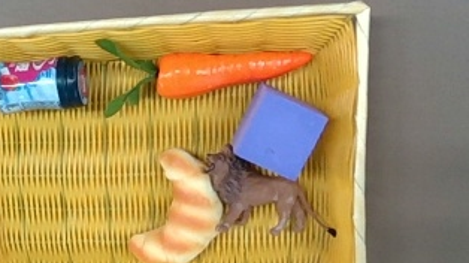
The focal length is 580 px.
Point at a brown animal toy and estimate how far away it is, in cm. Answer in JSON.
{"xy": [262, 195], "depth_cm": 53.4}
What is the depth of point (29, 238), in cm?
59.3
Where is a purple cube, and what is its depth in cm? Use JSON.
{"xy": [281, 130], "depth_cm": 49.3}
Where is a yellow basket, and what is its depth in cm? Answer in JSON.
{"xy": [18, 239], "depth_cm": 59.4}
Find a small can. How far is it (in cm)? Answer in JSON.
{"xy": [36, 84], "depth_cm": 51.4}
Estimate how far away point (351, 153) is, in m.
0.493
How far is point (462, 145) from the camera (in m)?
0.541
